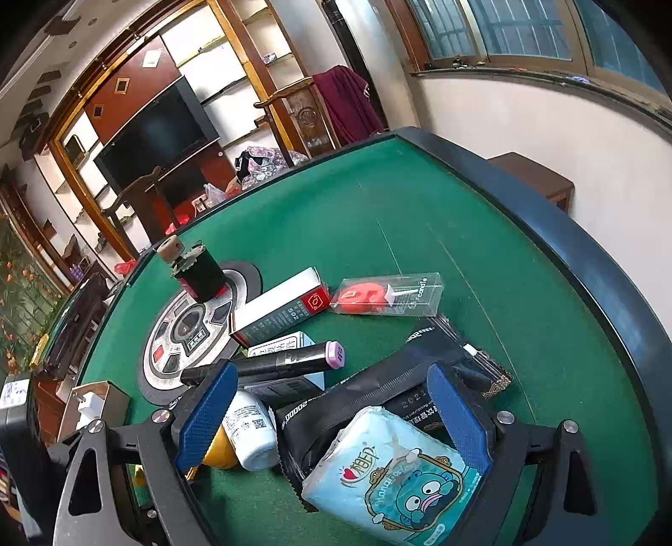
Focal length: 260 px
The depth of the spot at pixel (147, 462) is 41 mm.
For the spot at pixel (486, 210) versus the spot at pixel (136, 247), the deeper object is the spot at pixel (136, 247).
Going straight from the spot at pixel (212, 399) to the spot at pixel (453, 107) covers 1745 mm.
Looking through the camera, the spot at pixel (314, 413) is about 122 mm away.
The actual distance between the spot at pixel (147, 462) and the spot at pixel (486, 210) is close to 319 mm.
The spot at pixel (491, 423) sits 60 mm from the camera.
In camera coordinates, the spot at pixel (212, 399) has a depth of 80 mm.
